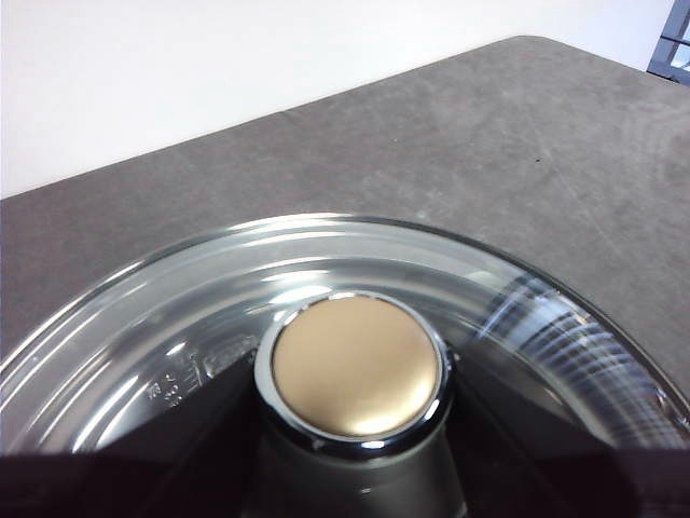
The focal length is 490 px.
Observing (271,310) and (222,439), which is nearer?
(222,439)

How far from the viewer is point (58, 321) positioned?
0.16 m

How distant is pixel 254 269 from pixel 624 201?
48.1 centimetres

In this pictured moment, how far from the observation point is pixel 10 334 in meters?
0.39

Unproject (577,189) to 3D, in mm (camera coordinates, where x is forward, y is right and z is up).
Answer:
(546, 249, 78)

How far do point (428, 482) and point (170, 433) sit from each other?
56 mm

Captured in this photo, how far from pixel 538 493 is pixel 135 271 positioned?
15.5cm

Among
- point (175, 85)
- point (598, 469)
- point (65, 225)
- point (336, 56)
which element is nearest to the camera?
point (598, 469)

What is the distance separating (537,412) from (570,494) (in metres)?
0.03

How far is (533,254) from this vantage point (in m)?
0.47

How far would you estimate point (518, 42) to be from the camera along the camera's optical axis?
89.1 centimetres

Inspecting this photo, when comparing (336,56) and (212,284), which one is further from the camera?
(336,56)

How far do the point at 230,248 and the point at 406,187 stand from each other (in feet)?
1.24

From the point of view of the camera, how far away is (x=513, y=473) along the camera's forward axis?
8.4 cm

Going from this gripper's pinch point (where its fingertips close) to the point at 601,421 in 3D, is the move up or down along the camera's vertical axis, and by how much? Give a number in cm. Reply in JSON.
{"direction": "down", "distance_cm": 2.1}

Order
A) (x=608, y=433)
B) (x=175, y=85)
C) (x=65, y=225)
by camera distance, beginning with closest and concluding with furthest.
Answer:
1. (x=608, y=433)
2. (x=65, y=225)
3. (x=175, y=85)

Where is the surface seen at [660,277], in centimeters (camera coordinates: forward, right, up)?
(44.5, 27.8, -1.7)

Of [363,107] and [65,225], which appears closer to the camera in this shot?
[65,225]

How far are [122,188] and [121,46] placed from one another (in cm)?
14.7

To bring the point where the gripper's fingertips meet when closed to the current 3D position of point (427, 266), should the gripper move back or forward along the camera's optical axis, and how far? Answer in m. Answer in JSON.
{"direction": "forward", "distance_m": 0.056}

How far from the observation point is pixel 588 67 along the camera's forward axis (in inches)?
31.76

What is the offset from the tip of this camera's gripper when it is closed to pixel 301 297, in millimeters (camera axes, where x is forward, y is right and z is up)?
(56, -20, 12)

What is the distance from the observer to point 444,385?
3.96 inches

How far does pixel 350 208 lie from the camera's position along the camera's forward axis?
1.697 feet

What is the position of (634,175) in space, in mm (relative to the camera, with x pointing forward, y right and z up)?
(568, 325, 97)

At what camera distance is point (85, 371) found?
0.518 ft

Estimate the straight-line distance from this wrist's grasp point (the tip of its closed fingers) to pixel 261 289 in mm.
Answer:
66
